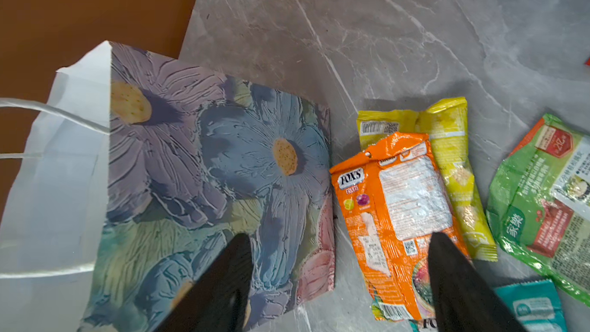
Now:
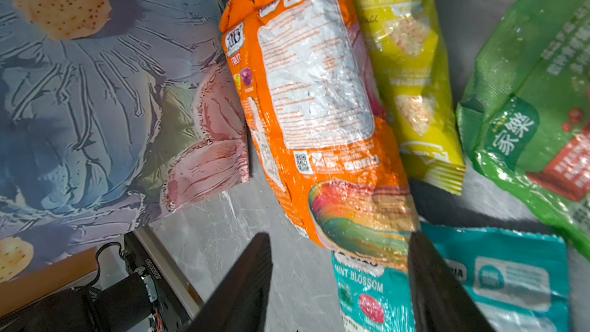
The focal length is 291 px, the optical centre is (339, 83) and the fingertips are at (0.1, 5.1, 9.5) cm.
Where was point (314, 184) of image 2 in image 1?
[418, 261]
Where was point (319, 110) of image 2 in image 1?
[423, 213]
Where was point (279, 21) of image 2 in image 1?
[397, 168]
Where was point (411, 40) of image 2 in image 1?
[462, 178]
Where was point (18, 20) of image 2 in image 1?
[275, 165]
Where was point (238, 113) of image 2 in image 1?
[334, 230]
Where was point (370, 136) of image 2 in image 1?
[451, 225]
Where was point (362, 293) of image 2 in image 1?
out of view
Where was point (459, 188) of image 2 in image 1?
[496, 258]
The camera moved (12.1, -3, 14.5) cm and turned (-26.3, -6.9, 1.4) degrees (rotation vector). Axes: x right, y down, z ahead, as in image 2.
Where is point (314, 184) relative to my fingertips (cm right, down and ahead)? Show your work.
In image 1: (418, 261)
Lens distortion: small
Corrected for the turn = (418, 261) rotated by (26.3, 6.9, -1.4) degrees = (445, 110)
Shift in x = 445 - 314 = 131 px
Pixels from centre = 445 - 339 = 106 px
Depth = (focal length * move right - pixels from centre * move ahead) / shift = (291 * 12.1 - 106 * 14.5) / 131 = (3521.1 - 1537) / 131 = 1984.1 / 131 = 15.1 cm
Right of the camera ≈ -1.3 cm
Down from the camera ≈ 4.9 cm
From the fingertips = (right, down, depth) - fingertips = (-1.3, 4.9, 15.1) - (0.1, 5.1, 9.5) = (-1.4, -0.2, 5.6) cm
If I closed now, would that point be between the fingertips? no
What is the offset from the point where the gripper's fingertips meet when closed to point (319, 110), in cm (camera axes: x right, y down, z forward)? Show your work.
In image 1: (423, 213)
Lens distortion: small
Corrected for the turn = (423, 213) rotated by (26.3, 6.9, -1.4) degrees = (455, 71)
Shift in x = 455 - 319 = 136 px
Pixels from centre = 455 - 339 = 116 px
Depth = (focal length * move right - pixels from centre * move ahead) / shift = (291 * 12.1 - 116 * 14.5) / 136 = (3521.1 - 1682) / 136 = 1839.1 / 136 = 13.5 cm
Right of the camera = (x - centre x) * depth / focal length = (319 - 339) * 13.5 / 291 = -0.9 cm
Down from the camera = (y - centre y) * depth / focal length = (110 - 83) * 13.5 / 291 = 1.3 cm
From the fingertips = (right, down, depth) - fingertips = (-0.9, 1.3, 13.5) - (0.1, 5.1, 9.5) = (-1.0, -3.8, 4.0) cm
If I closed now, would that point be between the fingertips? no
